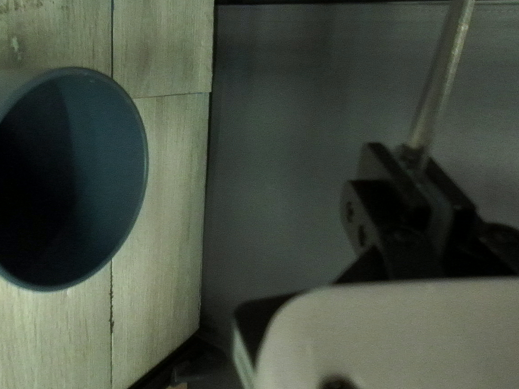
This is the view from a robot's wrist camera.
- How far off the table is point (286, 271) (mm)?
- Relative to the table, the height of point (286, 271) is 95 millimetres.
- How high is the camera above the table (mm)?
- The camera is 287 millimetres above the table.
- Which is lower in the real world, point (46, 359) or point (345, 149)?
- The one that's lower is point (46, 359).
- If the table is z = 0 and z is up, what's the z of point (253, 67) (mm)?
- Measured up from the table, point (253, 67) is at 15 millimetres.
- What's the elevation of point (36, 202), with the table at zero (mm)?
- Measured up from the table, point (36, 202) is at 86 millimetres.
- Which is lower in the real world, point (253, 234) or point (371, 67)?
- Of point (253, 234) and point (371, 67), point (253, 234) is lower.
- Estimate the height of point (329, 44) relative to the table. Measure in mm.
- Point (329, 44) is 104 millimetres above the table.
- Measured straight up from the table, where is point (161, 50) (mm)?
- Measured up from the table, point (161, 50) is at 0 millimetres.
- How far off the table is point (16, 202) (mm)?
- Point (16, 202) is 71 millimetres above the table.
